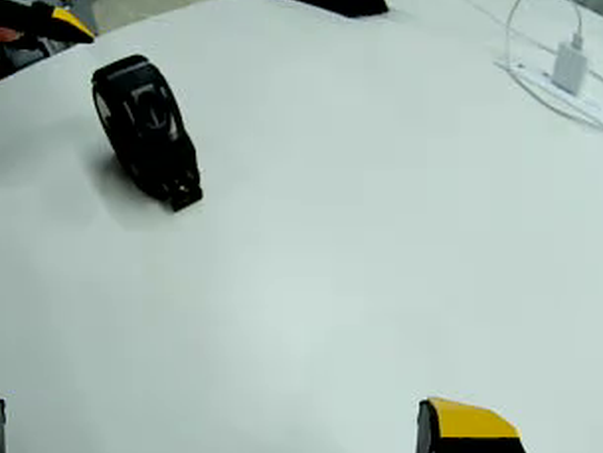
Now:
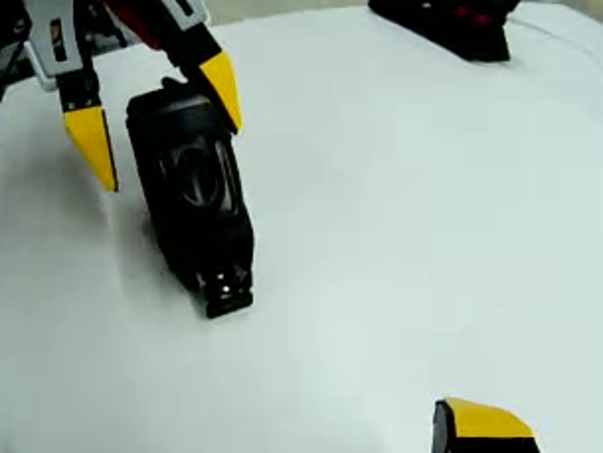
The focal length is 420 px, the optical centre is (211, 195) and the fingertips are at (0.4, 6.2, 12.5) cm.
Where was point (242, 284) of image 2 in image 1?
[193, 182]
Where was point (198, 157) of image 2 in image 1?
[151, 96]
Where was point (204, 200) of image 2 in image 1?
[159, 124]
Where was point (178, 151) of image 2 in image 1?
[137, 92]
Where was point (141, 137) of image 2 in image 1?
[109, 91]
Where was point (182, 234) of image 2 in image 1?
[144, 158]
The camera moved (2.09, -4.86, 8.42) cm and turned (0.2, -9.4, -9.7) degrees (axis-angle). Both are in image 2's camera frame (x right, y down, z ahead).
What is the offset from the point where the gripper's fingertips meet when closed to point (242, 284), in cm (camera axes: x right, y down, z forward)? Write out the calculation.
Same point in image 1: (193, 182)
Lens distortion: small
Corrected for the turn = (193, 182) rotated by (-0.2, 9.4, 9.7) degrees = (264, 186)
Shift in y = 186 − 284 = -98 px
Pixels from centre = 186 − 195 = -9 px
Depth = (focal length × move down − pixels from centre × move ahead) ÷ shift = (420 × (-4.86) − (-9) × 8.42) ÷ (-98) = (-2041.2 − (-75.78)) ÷ (-98) = -1965.42 ÷ (-98) = 20.1 cm
Right of the camera = (x − centre x) × depth ÷ focal length = (242 − 211) × 20.1 ÷ 420 = 1.5 cm
Down from the camera = (y − centre y) × depth ÷ focal length = (284 − 195) × 20.1 ÷ 420 = 4.3 cm
Offset = (right, down, depth) − fingertips = (1.5, 4.3, 20.1) − (0.4, 6.2, 12.5) = (1.1, -1.9, 7.6) cm
Is that point where the fingertips would close? no
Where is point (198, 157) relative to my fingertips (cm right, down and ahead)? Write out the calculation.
Same point in image 1: (151, 96)
Lens distortion: small
Corrected for the turn = (151, 96) rotated by (-0.2, 9.4, 9.7) degrees = (237, 95)
Shift in y = 95 − 157 = -62 px
Pixels from centre = 95 − 195 = -100 px
Depth = (focal length × move down − pixels from centre × move ahead) ÷ shift = (420 × (-4.86) − (-100) × 8.42) ÷ (-62) = (-2041.2 − (-842)) ÷ (-62) = -1199.2 ÷ (-62) = 19.3 cm
Right of the camera = (x − centre x) × depth ÷ focal length = (198 − 211) × 19.3 ÷ 420 = -0.6 cm
Down from the camera = (y − centre y) × depth ÷ focal length = (157 − 195) × 19.3 ÷ 420 = -1.7 cm
Offset = (right, down, depth) − fingertips = (-0.6, -1.7, 19.3) − (0.4, 6.2, 12.5) = (-1.0, -7.9, 6.8) cm
Is that point where the fingertips would close? no
